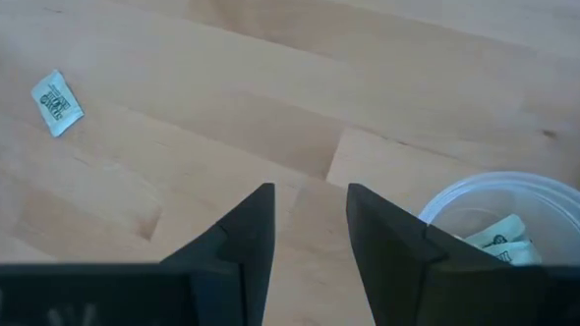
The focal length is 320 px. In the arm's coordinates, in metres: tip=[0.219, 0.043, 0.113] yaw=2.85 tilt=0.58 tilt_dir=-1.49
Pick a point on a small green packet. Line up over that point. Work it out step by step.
Small green packet: pixel (59, 106)
Spot straight below the gripper: (341, 204)
Gap right in the picture ≈ -0.258 m
Gap up in the picture ≈ 0.090 m
Picture right, in the arm's axes = (cos(yaw), sin(yaw)) = (cos(2.85), sin(2.85)) = (-0.958, 0.287)
Picture up, in the arm's axes = (-sin(yaw), cos(yaw)) = (-0.287, -0.958)
Move = gap right * picture right + gap up * picture up = -0.258 * (-0.958, 0.287) + 0.090 * (-0.287, -0.958) = (0.221, -0.160) m
New position = tip + move = (0.219, 0.043) + (0.221, -0.160) = (0.440, -0.117) m
Distance to move = sqrt(0.221^2 + (-0.160)^2) = 0.273 m
Lined up to begin with (within 0.02 m)? 0.273 >= 0.02, so no
